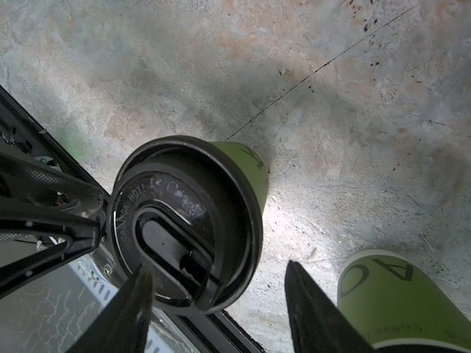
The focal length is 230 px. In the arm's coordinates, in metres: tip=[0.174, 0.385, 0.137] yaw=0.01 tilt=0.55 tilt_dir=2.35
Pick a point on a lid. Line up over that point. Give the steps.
Lid: at (185, 222)
Where the gripper would land: (224, 261)
Offset right in the image ≈ -0.018 m
Offset up in the image ≈ 0.015 m
Image right, in the arm's axes = (cos(yaw), sin(yaw)) = (cos(0.01), sin(0.01)) = (1.000, 0.010)
Image up, in the arm's axes = (-sin(yaw), cos(yaw)) = (-0.010, 1.000)
Move = offset right * image right + offset up * image up = -0.018 * (1.000, 0.010) + 0.015 * (-0.010, 1.000) = (-0.018, 0.015) m
New position = tip + move = (0.174, 0.385) + (-0.018, 0.015) = (0.156, 0.400) m
Length of the move = sqrt((-0.018)^2 + 0.015^2) = 0.023 m
Lined up before the move (within 0.02 m)? 0.023 >= 0.02, so no
